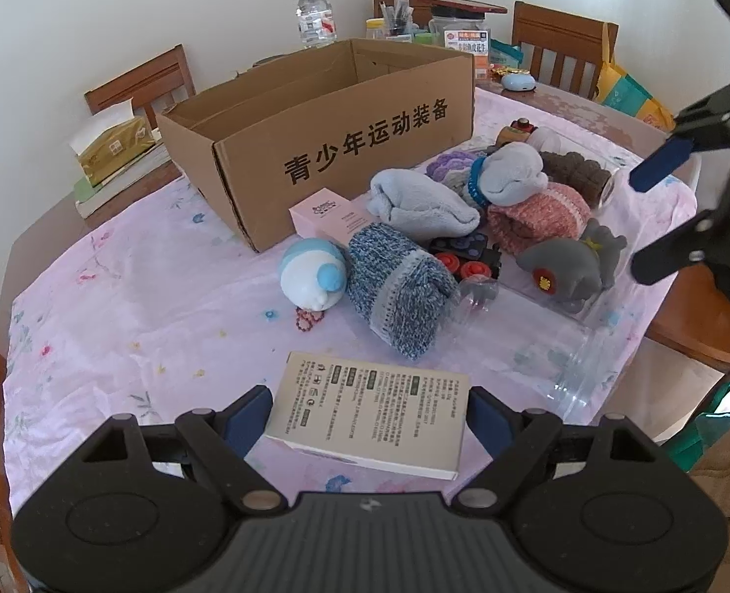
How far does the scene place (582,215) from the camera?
247 millimetres

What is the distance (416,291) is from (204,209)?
28.3 cm

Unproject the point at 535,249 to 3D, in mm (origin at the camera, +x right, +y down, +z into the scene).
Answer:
(110, -31, 219)

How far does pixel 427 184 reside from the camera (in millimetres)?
230

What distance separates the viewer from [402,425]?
0.415 feet

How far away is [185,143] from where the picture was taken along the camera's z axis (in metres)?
0.281

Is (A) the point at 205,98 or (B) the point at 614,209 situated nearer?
(B) the point at 614,209

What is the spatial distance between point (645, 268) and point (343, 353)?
0.177 metres

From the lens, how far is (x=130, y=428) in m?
0.076

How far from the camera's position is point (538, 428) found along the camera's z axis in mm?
82

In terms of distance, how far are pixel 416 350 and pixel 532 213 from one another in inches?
5.40

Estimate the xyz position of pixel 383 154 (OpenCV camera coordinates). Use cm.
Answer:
(1.7, -13.2, 32.4)

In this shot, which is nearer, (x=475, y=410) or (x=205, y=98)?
(x=475, y=410)

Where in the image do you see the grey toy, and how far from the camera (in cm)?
(566, 269), 19.9 cm

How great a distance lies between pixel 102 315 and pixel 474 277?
315 millimetres

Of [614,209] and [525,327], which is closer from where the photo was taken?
[525,327]

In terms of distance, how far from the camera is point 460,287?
207 millimetres

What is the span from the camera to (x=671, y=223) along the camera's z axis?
264 millimetres
